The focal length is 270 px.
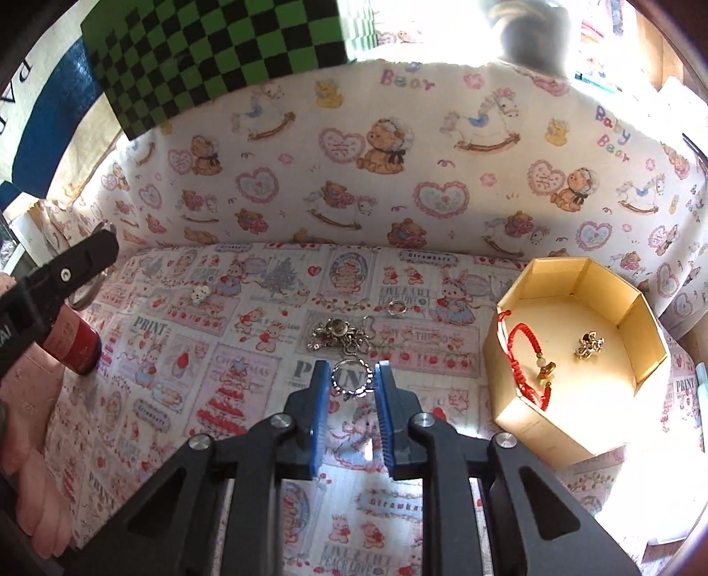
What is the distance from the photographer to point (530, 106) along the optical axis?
0.093 meters

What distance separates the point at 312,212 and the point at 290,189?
2.6 centimetres

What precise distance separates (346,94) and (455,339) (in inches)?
6.17

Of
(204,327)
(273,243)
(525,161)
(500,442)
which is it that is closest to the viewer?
(500,442)

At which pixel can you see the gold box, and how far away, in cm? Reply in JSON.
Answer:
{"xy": [522, 426], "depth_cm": 9.9}

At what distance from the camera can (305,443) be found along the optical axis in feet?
0.217

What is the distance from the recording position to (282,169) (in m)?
0.167

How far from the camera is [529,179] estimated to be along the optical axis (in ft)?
0.431

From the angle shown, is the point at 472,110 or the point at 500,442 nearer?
the point at 500,442

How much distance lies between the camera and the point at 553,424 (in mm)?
80

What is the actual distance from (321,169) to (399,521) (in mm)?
210

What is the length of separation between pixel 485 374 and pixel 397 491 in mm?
83

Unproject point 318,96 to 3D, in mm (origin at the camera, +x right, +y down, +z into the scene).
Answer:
(-19, -112, 119)

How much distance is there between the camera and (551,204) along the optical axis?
0.457 feet

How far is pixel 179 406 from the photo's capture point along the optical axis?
0.149 metres

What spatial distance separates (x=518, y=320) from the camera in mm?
154

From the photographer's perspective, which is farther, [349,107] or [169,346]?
[169,346]

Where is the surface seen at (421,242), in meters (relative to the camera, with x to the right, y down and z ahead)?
(0.053, -0.043, 0.200)

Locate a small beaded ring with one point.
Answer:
(351, 378)
